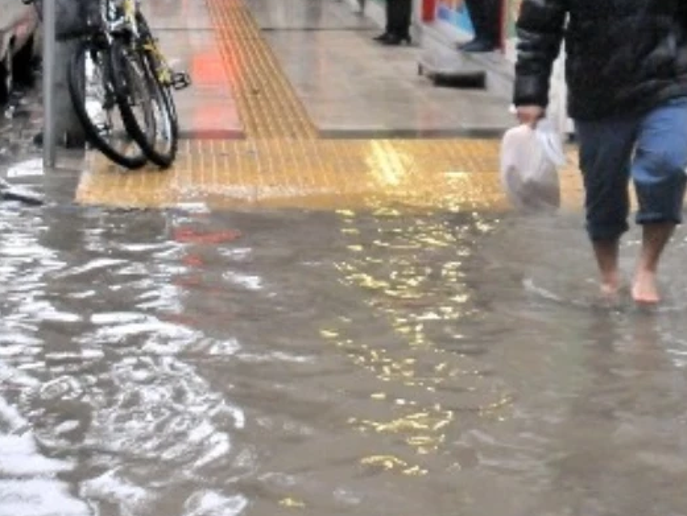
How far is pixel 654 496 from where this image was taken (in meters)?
5.82

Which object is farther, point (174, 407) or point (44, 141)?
point (44, 141)

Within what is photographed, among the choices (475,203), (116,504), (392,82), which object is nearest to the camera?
(116,504)

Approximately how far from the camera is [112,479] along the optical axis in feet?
19.7

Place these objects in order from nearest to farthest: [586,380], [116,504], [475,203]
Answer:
1. [116,504]
2. [586,380]
3. [475,203]

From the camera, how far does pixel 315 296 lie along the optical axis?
334 inches

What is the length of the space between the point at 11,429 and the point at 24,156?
19.7 ft

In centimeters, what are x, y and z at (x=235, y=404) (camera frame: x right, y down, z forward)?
(-35, 47, 679)

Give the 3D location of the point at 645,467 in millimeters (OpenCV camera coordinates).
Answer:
(878, 611, 6096)

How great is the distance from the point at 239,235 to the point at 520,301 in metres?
1.85

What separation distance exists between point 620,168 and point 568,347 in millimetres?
950

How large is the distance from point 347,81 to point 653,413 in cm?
895

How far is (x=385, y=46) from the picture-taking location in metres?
17.9

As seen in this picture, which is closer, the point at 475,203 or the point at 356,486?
the point at 356,486

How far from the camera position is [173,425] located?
6.56 m

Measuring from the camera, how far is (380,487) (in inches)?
233

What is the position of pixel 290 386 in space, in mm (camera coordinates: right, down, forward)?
(-174, 425, 7025)

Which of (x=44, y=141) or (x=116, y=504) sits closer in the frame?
(x=116, y=504)

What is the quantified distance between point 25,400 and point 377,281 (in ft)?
7.48

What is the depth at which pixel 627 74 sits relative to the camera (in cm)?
794

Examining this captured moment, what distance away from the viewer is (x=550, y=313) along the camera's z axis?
816 cm

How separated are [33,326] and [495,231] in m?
2.83

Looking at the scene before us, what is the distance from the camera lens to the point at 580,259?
369 inches
